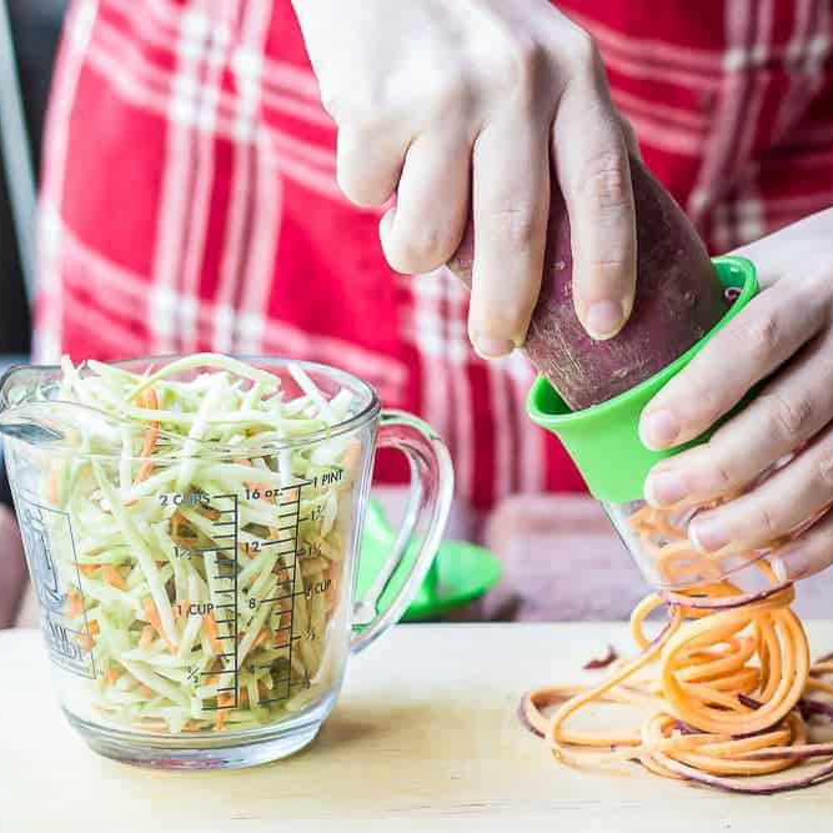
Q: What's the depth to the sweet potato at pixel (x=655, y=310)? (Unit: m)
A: Close to 0.744 m.
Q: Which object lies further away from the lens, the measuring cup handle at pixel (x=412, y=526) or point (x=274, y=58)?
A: Point (x=274, y=58) is farther.
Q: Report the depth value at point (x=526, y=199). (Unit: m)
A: The depth is 0.717 m.
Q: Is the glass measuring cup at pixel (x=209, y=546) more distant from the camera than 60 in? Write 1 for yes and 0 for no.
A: 0
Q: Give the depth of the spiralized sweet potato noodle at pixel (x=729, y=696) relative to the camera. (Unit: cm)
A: Around 82.8 cm.
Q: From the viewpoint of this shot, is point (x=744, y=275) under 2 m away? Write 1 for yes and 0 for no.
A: 1
